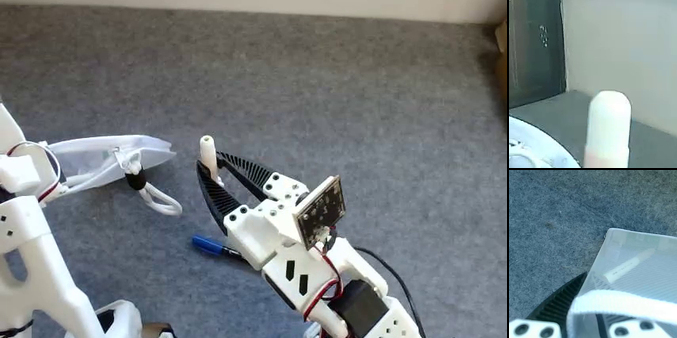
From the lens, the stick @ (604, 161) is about 11 cm away.
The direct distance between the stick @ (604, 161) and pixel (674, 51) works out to 51 cm.
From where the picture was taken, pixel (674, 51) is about 60 cm away.
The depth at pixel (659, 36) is 61 cm.
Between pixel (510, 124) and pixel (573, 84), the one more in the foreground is pixel (510, 124).
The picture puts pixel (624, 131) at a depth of 11 cm.
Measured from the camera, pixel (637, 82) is 68 cm away.
